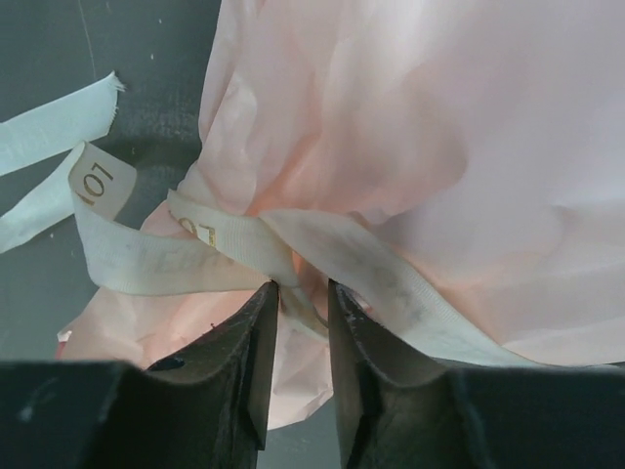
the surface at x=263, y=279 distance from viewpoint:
144 mm
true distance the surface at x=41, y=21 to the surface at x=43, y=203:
95 mm
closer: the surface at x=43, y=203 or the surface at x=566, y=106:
The surface at x=566, y=106
